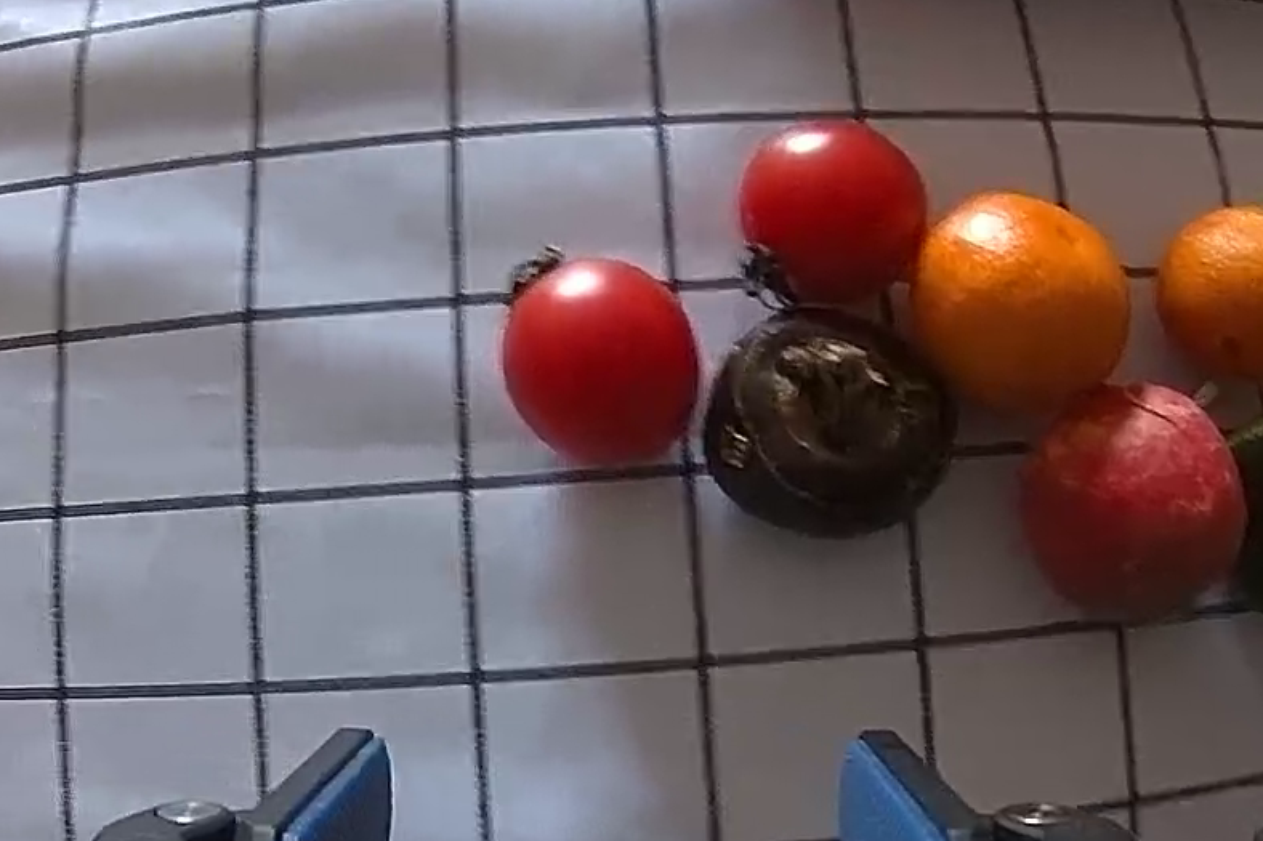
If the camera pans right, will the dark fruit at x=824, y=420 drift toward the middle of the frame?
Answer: yes
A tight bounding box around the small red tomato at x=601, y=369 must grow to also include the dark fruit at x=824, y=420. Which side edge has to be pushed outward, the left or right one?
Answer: right
